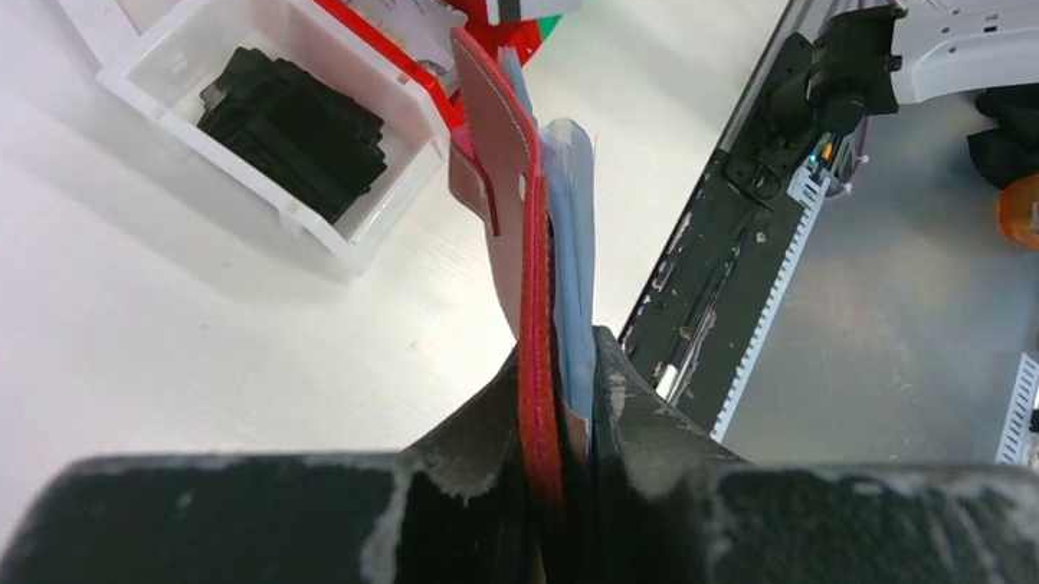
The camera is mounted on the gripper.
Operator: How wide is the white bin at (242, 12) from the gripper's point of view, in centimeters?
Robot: 12 cm
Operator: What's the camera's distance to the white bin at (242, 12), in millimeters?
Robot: 414 mm
